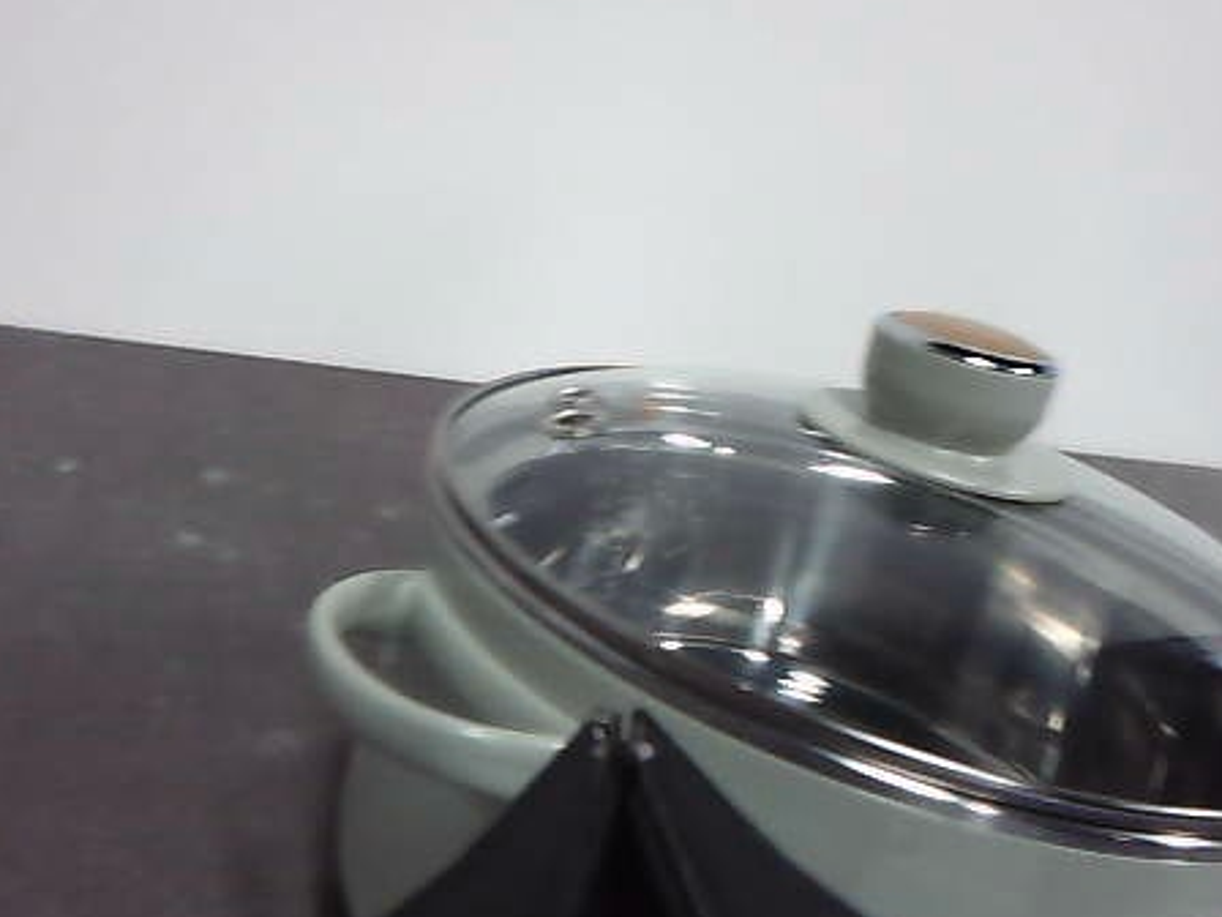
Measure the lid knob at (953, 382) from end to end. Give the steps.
Physical size ≈ 4.4 cm
Edge pixels: (865, 357), (1043, 408)
Apparent size = √((1043 − 865)² + (408 − 357)²) = 185 px
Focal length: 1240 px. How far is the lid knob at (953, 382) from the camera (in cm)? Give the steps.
Depth = focal length × physical size ÷ apparent size = 1240 × 4.4 ÷ 185 = 29.5 cm
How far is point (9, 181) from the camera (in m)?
0.691
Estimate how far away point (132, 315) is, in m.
0.745
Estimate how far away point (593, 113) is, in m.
0.794
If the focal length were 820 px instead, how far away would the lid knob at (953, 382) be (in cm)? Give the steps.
Depth = focal length × physical size ÷ apparent size = 820 × 4.4 ÷ 185 = 19.5 cm
